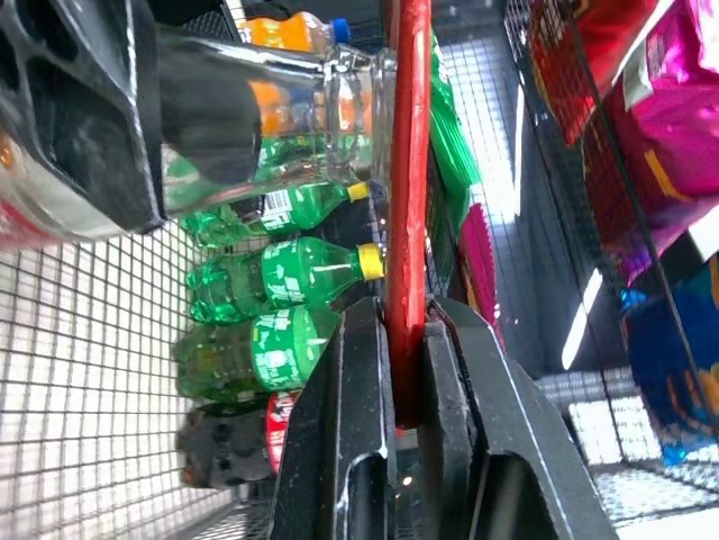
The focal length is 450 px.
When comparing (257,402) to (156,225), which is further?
(257,402)

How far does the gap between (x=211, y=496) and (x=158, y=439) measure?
9.0cm

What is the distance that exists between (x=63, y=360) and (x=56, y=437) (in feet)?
0.12

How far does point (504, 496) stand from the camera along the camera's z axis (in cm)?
5.9

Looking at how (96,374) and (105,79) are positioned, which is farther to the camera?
(96,374)

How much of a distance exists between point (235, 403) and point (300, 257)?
0.416 ft

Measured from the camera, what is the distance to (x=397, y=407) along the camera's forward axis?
0.264 ft

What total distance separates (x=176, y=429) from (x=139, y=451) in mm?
49

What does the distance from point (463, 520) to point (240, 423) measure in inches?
11.64

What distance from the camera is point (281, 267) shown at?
356mm

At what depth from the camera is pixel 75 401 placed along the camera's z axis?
219 mm

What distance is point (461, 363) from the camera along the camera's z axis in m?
0.07

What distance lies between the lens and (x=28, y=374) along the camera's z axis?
19.3 centimetres

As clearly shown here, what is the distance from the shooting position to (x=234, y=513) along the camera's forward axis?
35.5 centimetres

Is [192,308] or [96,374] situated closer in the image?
[96,374]

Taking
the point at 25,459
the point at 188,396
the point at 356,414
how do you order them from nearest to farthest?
1. the point at 356,414
2. the point at 25,459
3. the point at 188,396

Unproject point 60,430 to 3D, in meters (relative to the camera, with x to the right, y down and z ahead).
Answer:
(-0.141, 0.078, 0.207)

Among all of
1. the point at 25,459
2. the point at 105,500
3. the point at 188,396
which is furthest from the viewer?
the point at 188,396

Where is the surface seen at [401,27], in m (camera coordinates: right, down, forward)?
(0.008, -0.042, 0.076)

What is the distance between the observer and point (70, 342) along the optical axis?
22.1cm

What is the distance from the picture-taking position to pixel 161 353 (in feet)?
1.02

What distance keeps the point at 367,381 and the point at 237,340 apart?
287 mm

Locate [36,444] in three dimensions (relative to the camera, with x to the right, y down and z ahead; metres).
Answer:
(-0.142, 0.079, 0.192)
